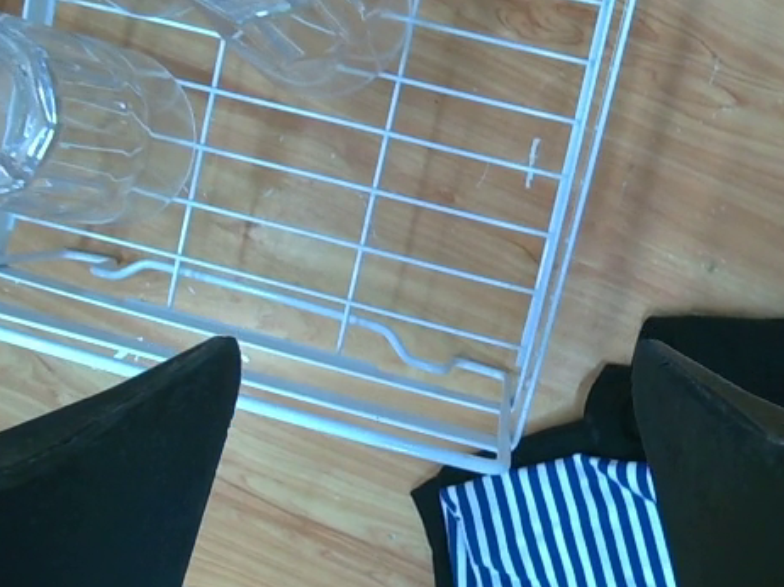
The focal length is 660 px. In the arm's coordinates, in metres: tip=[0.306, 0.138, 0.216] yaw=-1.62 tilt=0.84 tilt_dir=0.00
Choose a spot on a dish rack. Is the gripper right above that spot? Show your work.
Dish rack: pixel (377, 236)
Going straight down, the gripper lands at: (468, 295)
Gap right in the picture ~ -0.049 m
Gap up in the picture ~ 0.031 m
Picture right, in the arm's axes = (cos(yaw), sin(yaw)) = (cos(-1.62), sin(-1.62)) = (-0.049, -0.999)
Picture up, in the arm's axes = (-sin(yaw), cos(yaw)) = (0.999, -0.049)
Move = gap right * picture right + gap up * picture up = -0.049 * (-0.049, -0.999) + 0.031 * (0.999, -0.049) = (0.033, 0.047) m
Target = tip + move = (0.306, 0.138) + (0.033, 0.047) = (0.339, 0.185) m
Distance to move = sqrt(0.033**2 + 0.047**2) = 0.057 m
Lined up (within 0.02 m)? 0.057 >= 0.02, so no
